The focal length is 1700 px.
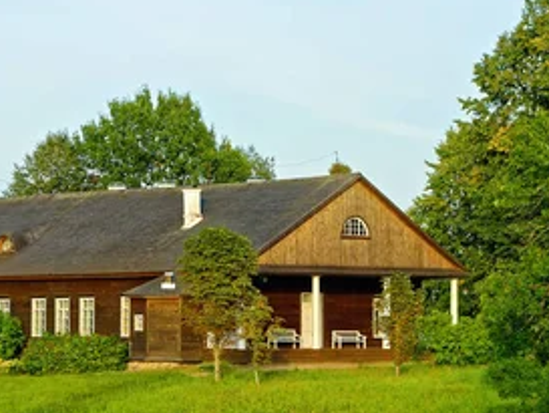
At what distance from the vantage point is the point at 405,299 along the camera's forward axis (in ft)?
145

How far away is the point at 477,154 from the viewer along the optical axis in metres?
53.5

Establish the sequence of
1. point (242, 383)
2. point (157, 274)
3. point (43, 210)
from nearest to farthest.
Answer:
point (242, 383)
point (157, 274)
point (43, 210)

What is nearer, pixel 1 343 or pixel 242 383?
pixel 242 383

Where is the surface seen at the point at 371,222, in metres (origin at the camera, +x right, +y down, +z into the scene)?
(2.89, 0.48, 50.66)

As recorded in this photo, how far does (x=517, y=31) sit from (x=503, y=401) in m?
24.0

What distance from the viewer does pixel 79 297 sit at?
51.0 meters

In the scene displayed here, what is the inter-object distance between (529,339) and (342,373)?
13.8 meters

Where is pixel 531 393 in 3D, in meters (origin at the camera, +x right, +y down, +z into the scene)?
(4.35, 3.16, 28.50)

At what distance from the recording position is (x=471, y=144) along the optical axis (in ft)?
177

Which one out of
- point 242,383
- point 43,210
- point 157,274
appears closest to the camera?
point 242,383

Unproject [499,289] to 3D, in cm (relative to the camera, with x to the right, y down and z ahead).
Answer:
(398, 145, 2982)

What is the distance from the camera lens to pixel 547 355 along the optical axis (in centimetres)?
2944

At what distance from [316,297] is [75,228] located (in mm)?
9477

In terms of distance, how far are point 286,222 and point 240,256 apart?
6.92m

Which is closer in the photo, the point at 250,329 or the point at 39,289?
the point at 250,329

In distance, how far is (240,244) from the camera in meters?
41.9

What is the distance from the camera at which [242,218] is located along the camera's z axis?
163 ft

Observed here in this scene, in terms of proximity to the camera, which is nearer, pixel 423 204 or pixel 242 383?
pixel 242 383

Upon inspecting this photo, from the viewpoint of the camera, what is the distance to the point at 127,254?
49.8m

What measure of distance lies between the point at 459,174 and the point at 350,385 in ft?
58.7

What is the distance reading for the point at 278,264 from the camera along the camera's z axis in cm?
4746

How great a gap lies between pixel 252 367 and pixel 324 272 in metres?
5.10
